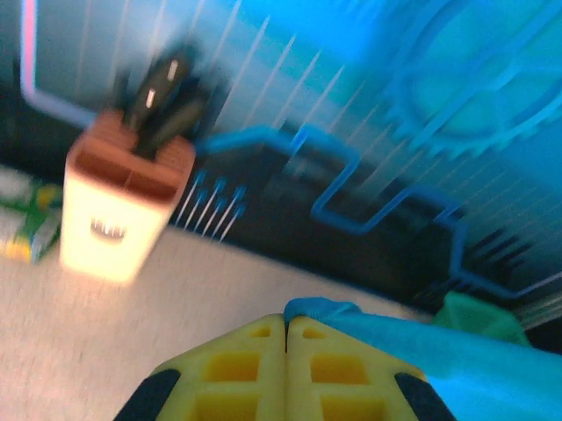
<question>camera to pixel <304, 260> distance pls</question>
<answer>73.7 cm.</answer>
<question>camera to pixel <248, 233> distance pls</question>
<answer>67.6 cm.</answer>
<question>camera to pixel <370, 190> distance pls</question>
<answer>59.3 cm.</answer>
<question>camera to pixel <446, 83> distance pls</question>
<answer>45.6 cm.</answer>
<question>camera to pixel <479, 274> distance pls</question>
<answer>76.6 cm.</answer>
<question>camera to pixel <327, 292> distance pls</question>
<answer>73.2 cm.</answer>
